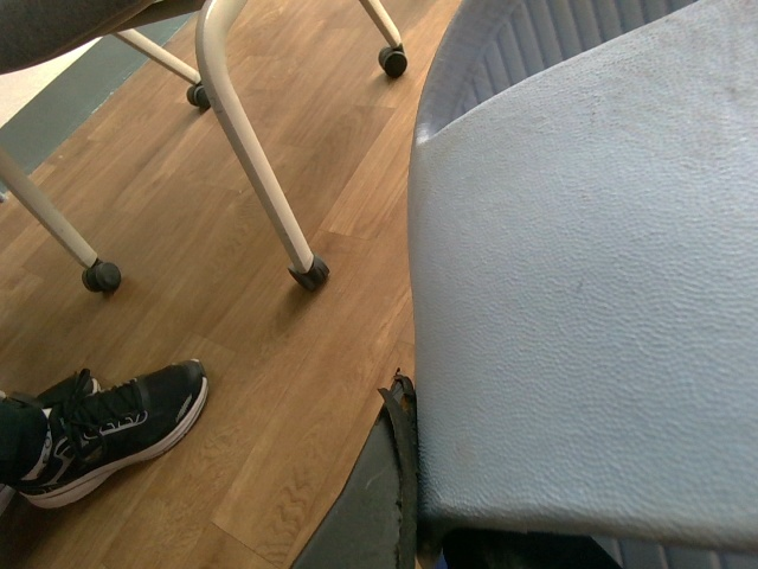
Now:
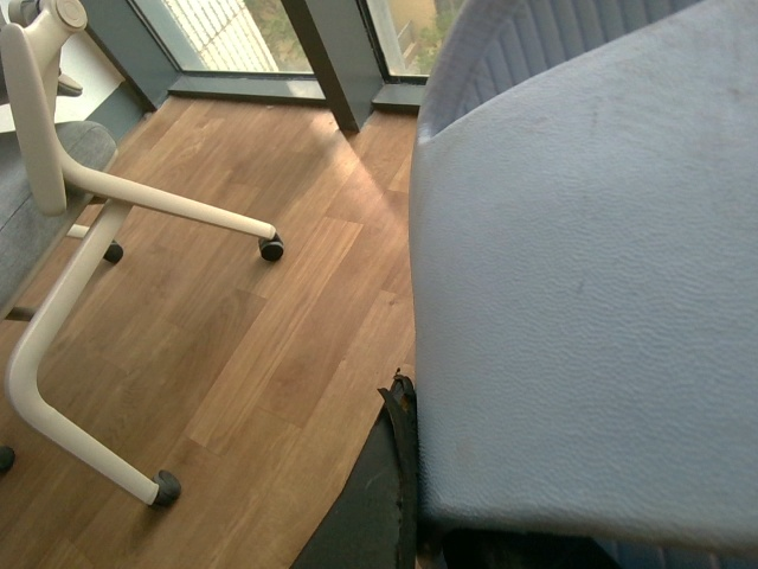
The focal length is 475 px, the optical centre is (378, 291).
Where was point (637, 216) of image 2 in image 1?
moved
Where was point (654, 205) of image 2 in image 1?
moved
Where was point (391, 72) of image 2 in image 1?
hidden
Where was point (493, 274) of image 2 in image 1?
moved
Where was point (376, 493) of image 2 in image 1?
on the gripper
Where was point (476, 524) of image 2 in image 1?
on the gripper
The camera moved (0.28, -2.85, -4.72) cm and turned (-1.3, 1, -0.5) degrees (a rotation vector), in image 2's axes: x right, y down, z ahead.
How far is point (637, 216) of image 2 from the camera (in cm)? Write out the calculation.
In image 1: it moved, so can't triangulate
Depth ≈ 6.0 cm
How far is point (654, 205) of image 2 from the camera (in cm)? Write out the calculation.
In image 1: it moved, so can't triangulate
Depth ≈ 6.0 cm
